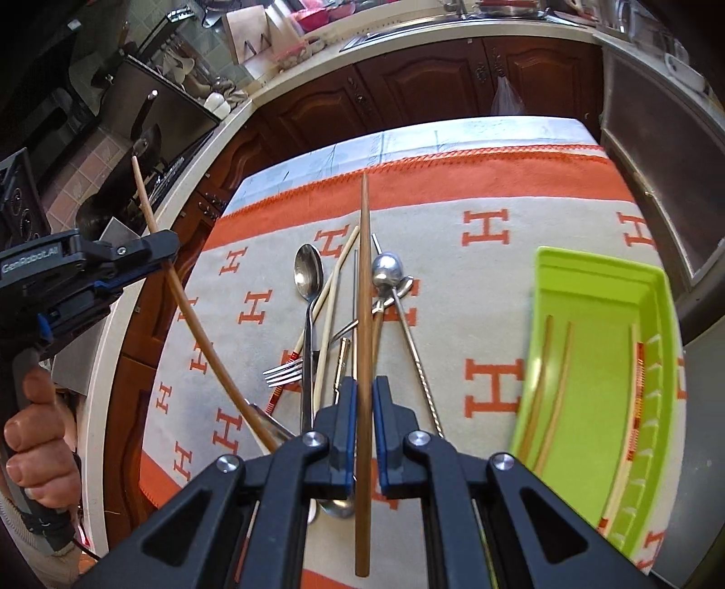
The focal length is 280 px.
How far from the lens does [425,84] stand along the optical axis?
1.868 ft

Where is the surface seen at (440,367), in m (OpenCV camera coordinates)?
(0.058, 0.042, 0.201)

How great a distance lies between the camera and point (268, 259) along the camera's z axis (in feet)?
1.117

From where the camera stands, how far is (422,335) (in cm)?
21.8

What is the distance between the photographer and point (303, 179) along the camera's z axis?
15.93 inches

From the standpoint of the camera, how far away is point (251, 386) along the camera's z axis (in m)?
0.266

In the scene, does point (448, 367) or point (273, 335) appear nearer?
point (448, 367)

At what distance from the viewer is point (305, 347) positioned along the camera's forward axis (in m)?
0.246

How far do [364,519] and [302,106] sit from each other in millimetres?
942

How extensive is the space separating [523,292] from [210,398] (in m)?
0.344

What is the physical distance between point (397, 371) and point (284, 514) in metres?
0.171

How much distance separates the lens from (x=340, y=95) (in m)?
0.630

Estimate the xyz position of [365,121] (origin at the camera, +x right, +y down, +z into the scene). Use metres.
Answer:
(0.006, -0.585, 0.708)

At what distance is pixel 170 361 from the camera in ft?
1.156

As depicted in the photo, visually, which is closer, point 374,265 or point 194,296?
point 374,265

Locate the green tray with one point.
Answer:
(603,363)

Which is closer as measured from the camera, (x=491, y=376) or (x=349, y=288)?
(x=491, y=376)

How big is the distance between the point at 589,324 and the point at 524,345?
0.059 meters
